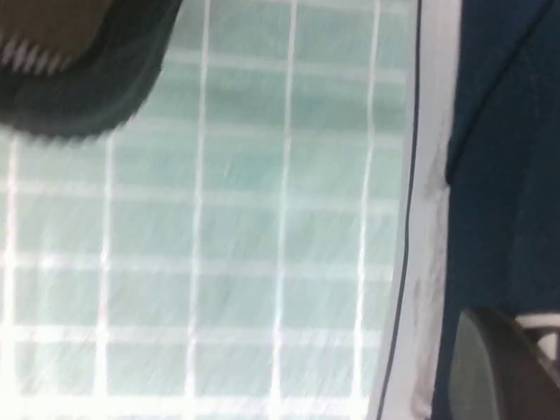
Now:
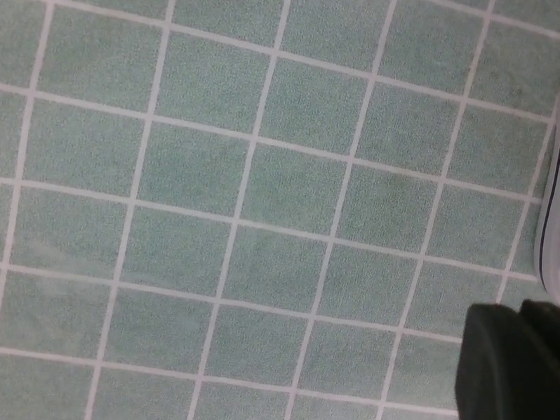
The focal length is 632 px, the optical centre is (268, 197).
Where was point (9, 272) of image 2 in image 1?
out of view
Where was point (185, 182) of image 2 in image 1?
out of view
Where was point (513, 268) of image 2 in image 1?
out of view
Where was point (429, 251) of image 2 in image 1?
out of view
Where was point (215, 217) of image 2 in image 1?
out of view
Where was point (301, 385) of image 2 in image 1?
out of view
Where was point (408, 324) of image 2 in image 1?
out of view
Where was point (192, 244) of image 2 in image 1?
out of view
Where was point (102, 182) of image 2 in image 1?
out of view
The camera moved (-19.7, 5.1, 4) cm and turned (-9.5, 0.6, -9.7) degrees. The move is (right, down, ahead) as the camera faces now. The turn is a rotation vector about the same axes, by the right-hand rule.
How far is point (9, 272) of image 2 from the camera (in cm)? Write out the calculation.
In image 1: out of view, so can't triangulate
Depth ~ 28.7 cm
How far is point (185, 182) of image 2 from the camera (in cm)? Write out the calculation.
In image 1: out of view, so can't triangulate
Depth ~ 29.3 cm
